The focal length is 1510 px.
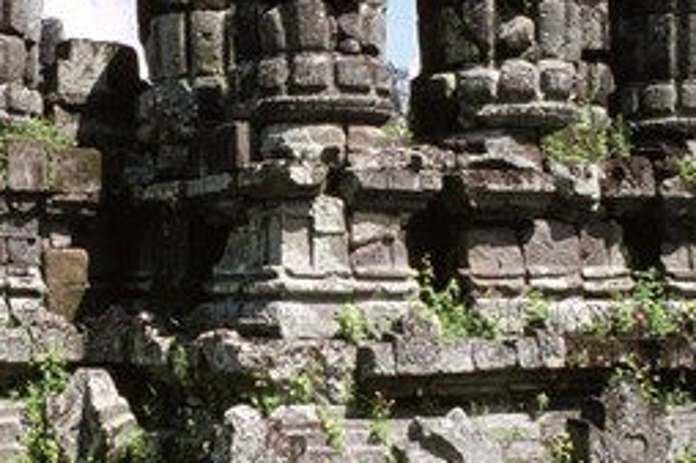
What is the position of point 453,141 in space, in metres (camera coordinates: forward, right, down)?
(8.52, 0.58, -0.51)

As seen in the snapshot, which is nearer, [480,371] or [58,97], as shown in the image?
[480,371]

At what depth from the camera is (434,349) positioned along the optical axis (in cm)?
762

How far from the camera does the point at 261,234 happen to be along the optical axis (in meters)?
7.84

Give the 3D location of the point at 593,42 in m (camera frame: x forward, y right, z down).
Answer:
(9.63, 1.52, -1.19)

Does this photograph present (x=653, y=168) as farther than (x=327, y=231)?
Yes

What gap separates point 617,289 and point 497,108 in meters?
1.32

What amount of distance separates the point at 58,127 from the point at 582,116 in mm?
3225

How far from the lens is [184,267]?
29.2ft

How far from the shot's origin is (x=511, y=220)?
27.7 ft

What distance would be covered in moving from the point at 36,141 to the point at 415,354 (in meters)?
2.67

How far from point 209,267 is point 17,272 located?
113 centimetres

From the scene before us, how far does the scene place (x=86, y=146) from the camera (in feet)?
31.3

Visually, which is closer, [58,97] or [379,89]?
[379,89]

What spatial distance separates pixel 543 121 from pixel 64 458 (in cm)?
327

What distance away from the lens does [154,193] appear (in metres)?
8.88

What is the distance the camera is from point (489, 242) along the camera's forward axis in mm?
8359

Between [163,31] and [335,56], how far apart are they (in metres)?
1.90

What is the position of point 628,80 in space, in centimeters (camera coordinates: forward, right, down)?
(961, 173, -94)

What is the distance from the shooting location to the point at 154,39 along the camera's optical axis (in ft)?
31.1

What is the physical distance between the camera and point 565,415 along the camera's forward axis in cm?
814
